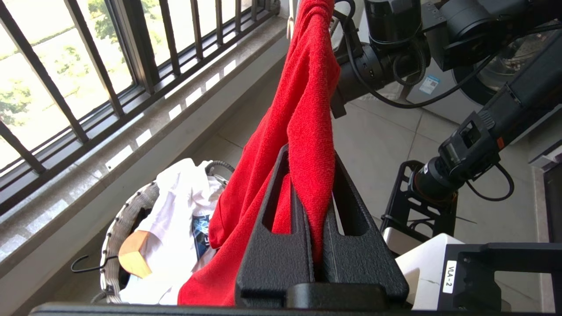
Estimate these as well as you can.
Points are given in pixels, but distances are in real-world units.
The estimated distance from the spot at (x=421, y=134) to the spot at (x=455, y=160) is 104.3 cm.
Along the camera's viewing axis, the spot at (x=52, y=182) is 77.4 cm out.
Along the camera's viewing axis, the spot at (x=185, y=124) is 107.4 cm out.
